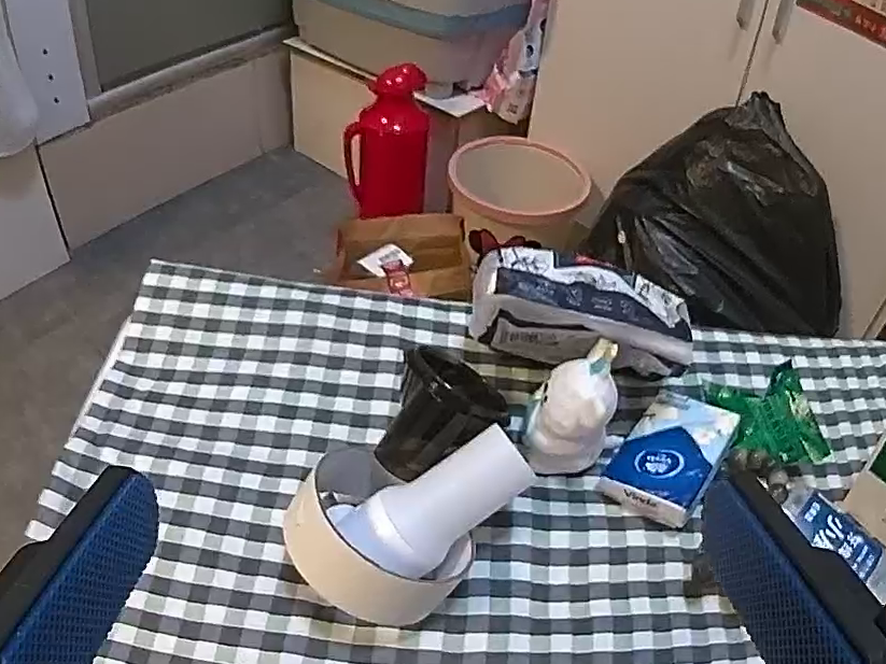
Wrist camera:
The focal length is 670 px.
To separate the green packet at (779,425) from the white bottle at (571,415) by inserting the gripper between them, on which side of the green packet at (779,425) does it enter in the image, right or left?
Left
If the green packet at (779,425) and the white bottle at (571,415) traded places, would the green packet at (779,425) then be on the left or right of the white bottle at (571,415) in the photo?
Left
